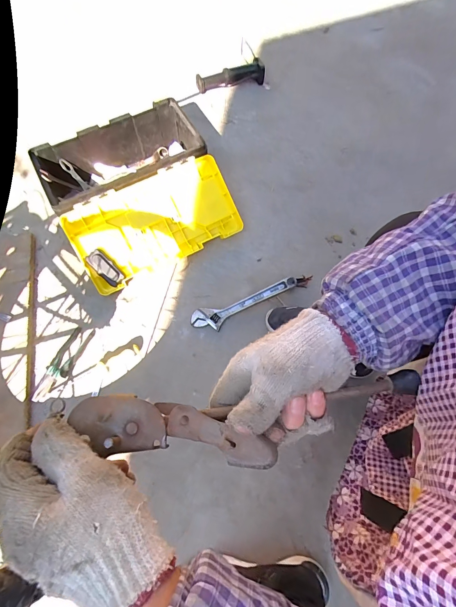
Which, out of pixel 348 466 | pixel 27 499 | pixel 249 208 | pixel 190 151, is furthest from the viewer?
pixel 249 208

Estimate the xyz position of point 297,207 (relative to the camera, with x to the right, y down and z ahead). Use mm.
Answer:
(223, -306, 988)

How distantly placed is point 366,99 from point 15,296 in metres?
1.360

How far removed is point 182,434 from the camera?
262 millimetres

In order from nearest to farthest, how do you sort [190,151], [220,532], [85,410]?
[85,410], [220,532], [190,151]

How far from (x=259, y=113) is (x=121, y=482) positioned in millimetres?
1217

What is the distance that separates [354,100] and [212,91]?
52.3cm

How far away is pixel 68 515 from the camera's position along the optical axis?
193 millimetres

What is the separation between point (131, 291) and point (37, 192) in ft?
1.575

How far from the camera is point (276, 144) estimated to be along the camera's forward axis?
3.439 feet

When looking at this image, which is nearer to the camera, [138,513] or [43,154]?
[138,513]

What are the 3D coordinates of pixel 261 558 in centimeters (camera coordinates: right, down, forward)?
(7.0, 52.8, 63.9)

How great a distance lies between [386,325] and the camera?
25.2 centimetres

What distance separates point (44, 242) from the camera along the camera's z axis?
0.913m

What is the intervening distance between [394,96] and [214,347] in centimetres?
116.0

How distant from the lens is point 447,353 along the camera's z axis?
0.246 m

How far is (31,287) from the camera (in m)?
0.846

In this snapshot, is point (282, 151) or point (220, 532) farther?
point (282, 151)

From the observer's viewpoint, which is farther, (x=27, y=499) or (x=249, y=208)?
(x=249, y=208)

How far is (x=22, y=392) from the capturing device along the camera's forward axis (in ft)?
2.427

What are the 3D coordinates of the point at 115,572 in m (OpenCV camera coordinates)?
(-0.068, 0.163, 0.186)

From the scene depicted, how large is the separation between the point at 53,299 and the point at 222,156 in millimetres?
678

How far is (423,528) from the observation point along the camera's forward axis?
0.612ft
